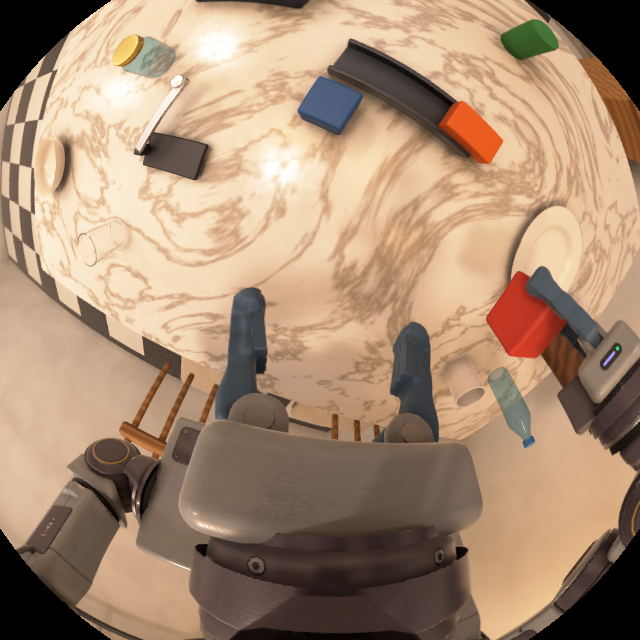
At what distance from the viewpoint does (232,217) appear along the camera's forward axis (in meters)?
0.318

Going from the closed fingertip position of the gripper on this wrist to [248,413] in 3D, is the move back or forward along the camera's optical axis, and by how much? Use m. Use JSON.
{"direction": "back", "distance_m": 0.062}

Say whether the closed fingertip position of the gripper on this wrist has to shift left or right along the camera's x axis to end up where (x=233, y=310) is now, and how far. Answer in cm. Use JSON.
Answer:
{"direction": "left", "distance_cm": 4.6}

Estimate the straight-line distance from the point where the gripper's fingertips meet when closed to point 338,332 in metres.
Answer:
0.325

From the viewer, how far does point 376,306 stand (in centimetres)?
40.6

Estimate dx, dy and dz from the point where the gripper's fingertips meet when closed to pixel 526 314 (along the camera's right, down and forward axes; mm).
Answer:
(156, -5, 8)

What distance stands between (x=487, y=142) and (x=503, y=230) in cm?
17.7

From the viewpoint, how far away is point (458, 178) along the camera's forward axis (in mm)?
259

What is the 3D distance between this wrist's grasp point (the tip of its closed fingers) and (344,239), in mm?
248

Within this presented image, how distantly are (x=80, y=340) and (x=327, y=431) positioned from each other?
294.2cm

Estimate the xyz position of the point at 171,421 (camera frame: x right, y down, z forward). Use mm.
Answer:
(-465, 318, 567)

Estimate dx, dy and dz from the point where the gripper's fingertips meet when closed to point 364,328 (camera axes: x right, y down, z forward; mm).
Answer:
(78, 16, 314)

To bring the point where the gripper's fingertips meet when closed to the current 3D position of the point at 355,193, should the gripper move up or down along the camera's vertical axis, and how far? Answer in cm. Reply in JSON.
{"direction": "up", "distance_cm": 18.1}

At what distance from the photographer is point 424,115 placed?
0.648ft

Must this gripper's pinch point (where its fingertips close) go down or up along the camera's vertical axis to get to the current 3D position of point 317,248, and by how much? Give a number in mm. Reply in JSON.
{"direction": "up", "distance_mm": 112}

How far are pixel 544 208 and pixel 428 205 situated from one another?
0.884 ft

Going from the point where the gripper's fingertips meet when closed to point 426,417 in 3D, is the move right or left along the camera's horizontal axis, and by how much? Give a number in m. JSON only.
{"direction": "right", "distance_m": 0.032}

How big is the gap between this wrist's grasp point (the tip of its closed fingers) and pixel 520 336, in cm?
15.4

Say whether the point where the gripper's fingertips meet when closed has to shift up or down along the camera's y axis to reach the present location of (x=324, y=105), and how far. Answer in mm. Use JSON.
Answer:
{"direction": "up", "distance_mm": 248}

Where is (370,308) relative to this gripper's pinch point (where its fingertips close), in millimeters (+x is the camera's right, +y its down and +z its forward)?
(84, -21, 286)
